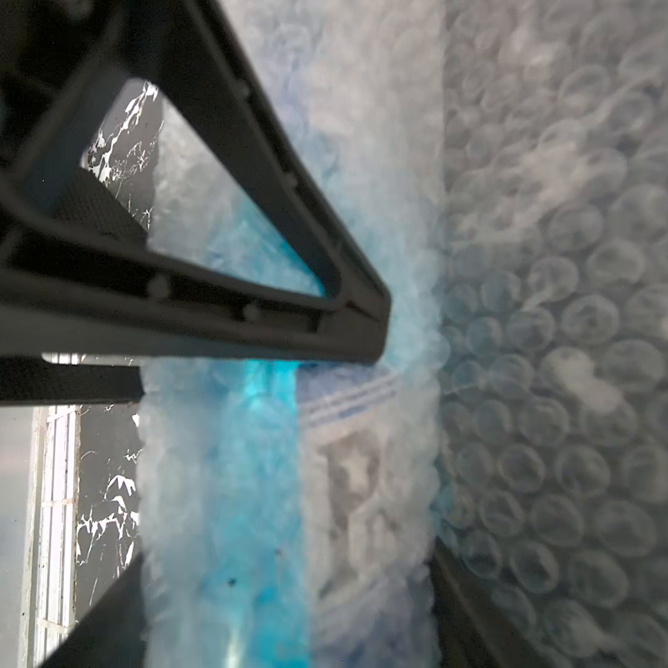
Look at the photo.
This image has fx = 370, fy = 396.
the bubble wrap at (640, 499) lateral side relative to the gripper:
right
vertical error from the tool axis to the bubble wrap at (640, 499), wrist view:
3 cm up
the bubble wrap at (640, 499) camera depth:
7 cm
